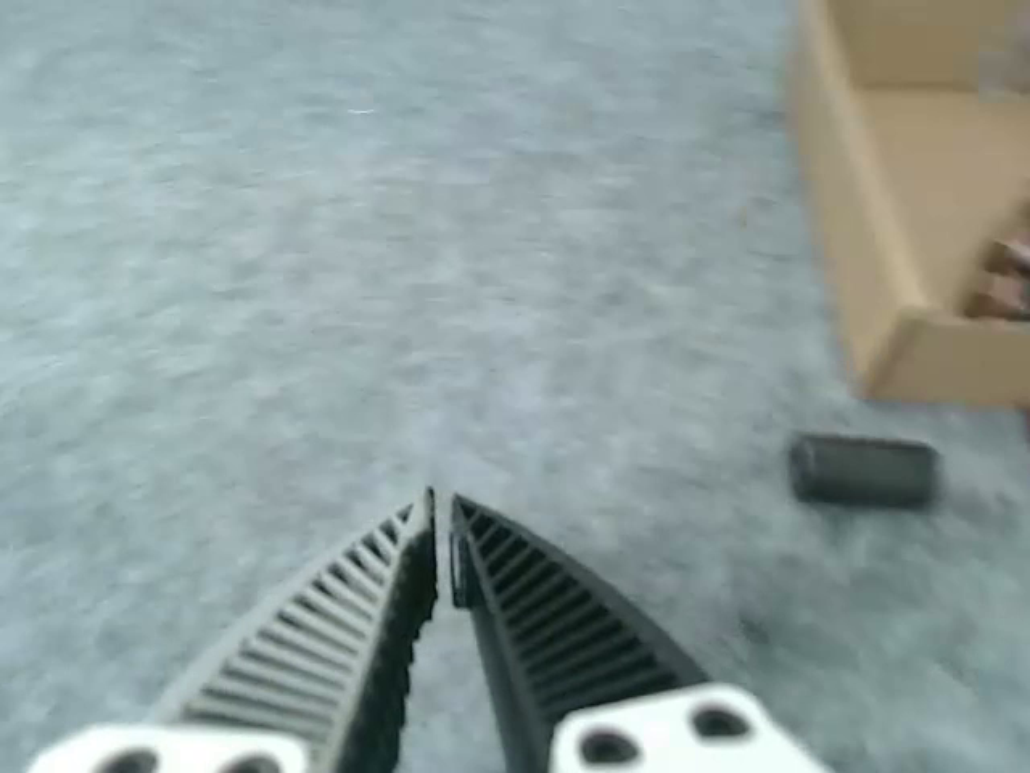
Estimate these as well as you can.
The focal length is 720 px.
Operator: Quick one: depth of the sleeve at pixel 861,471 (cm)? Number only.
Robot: 17.4
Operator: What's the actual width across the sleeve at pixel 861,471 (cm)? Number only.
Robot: 1.7
